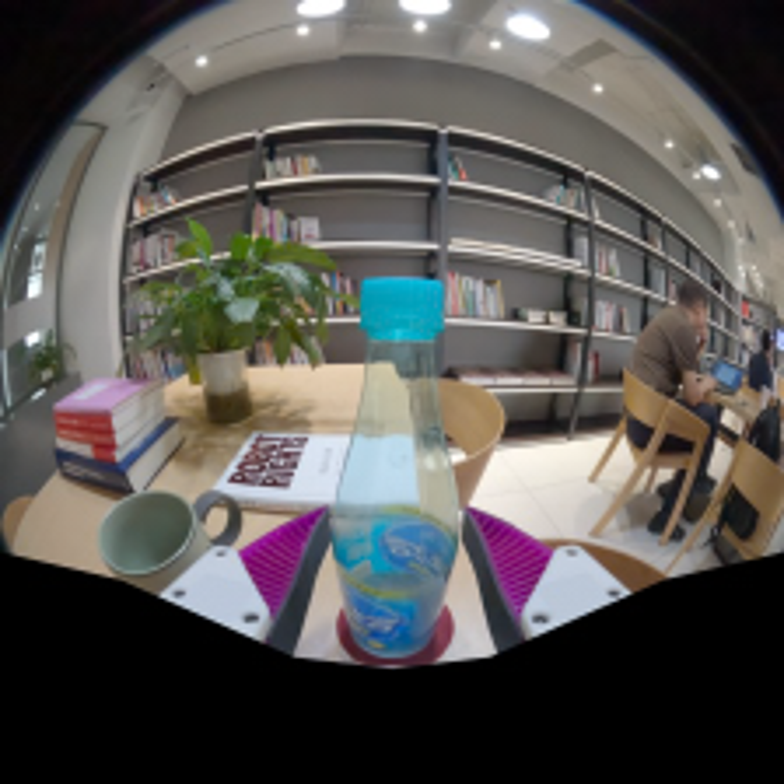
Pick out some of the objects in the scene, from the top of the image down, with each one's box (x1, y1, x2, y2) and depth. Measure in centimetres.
- stacked book: [266, 154, 322, 178]; 137.7 cm
- stacked book: [252, 203, 322, 245]; 144.8 cm
- white book: [298, 217, 322, 245]; 157.5 cm
- green potted plant: [126, 220, 357, 424]; 36.9 cm
- stacked book: [444, 273, 504, 318]; 173.4 cm
- wooden chair: [438, 378, 504, 508]; 74.5 cm
- white book: [214, 430, 350, 511]; 34.8 cm

